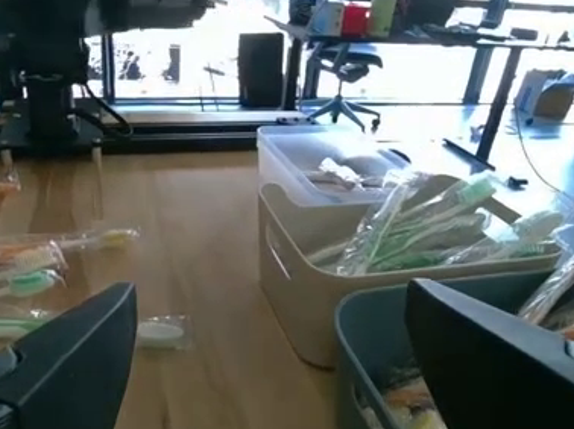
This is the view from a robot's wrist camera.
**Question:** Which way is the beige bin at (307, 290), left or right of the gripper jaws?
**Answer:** To center on the beige bin, the arm must translate right.

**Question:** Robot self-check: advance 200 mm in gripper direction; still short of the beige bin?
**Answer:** no

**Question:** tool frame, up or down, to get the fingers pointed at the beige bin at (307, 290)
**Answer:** In gripper coordinates, the vertical direction toward the beige bin at (307, 290) is down.

